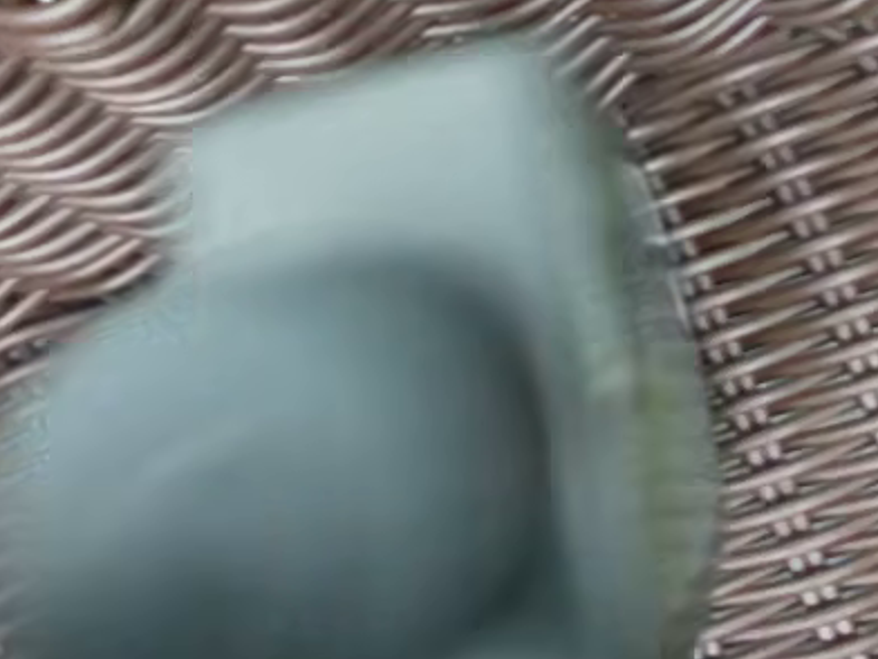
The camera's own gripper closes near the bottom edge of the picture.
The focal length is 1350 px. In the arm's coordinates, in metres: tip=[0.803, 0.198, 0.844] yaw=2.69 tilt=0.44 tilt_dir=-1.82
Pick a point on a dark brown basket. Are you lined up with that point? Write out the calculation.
Dark brown basket: pixel (874, 5)
Where the gripper would land: (568, 515)
Offset right in the picture ≈ 0.048 m
Offset up in the picture ≈ 0.079 m
Picture right, in the arm's axes = (cos(yaw), sin(yaw)) = (cos(2.69), sin(2.69)) = (-0.900, 0.436)
Picture up, in the arm's axes = (-sin(yaw), cos(yaw)) = (-0.436, -0.900)
Move = offset right × picture right + offset up × picture up = 0.048 × (-0.900, 0.436) + 0.079 × (-0.436, -0.900) = (-0.078, -0.050) m
Target = tip + move = (0.803, 0.198) + (-0.078, -0.050) = (0.725, 0.148) m
Distance to move = √((-0.078)² + (-0.050)²) = 0.093 m
Lined up (within 0.02 m)? 0.093 ≥ 0.02, so no
